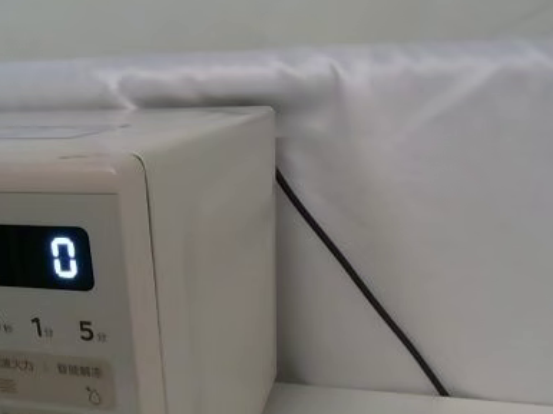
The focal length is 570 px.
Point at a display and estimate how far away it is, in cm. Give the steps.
Position in the image: (30, 257)
Endpoints: (26, 287), (28, 225)
Span in the image = √((28 - 26)² + (287 - 225)²) = 62 px
True span ≈ 2.3 cm
Depth = focal length · true span / span in the image = 570 · 2.3 / 62 = 21.1 cm
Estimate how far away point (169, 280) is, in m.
0.23
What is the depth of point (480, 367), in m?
0.50
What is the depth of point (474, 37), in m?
0.49
